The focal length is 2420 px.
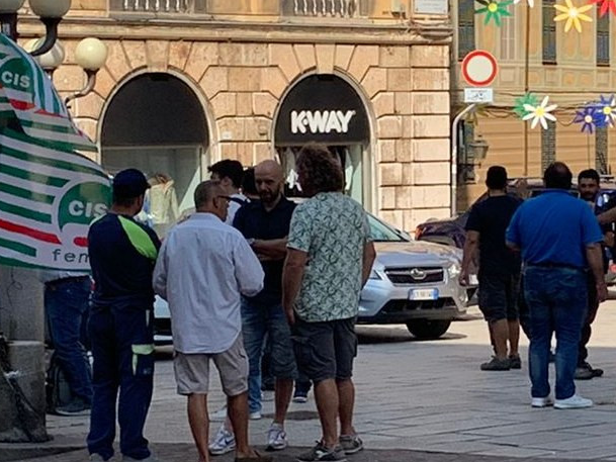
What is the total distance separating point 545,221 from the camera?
16511mm

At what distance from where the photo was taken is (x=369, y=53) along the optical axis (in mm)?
36711

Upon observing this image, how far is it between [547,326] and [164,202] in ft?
51.9

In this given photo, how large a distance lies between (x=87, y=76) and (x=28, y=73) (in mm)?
17649

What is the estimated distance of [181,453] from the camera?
49.4ft

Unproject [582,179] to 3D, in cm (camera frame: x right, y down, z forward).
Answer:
(215, -40, 1901)

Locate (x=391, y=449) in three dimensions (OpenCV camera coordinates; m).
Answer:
(0.52, 1.34, 14.91)

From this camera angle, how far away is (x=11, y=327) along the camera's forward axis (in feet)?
50.9

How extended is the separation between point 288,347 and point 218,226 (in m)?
1.43

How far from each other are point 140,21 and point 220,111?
74.3 inches

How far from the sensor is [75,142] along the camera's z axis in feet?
51.0

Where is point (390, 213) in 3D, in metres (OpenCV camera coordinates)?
(1.26, -0.26, 37.06)

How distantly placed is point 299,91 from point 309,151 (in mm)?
21844

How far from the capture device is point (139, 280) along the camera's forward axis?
45.9 ft

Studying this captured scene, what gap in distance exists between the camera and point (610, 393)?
18.0m

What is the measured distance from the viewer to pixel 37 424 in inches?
610

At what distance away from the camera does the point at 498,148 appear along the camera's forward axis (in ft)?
167

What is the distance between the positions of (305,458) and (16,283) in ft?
7.76
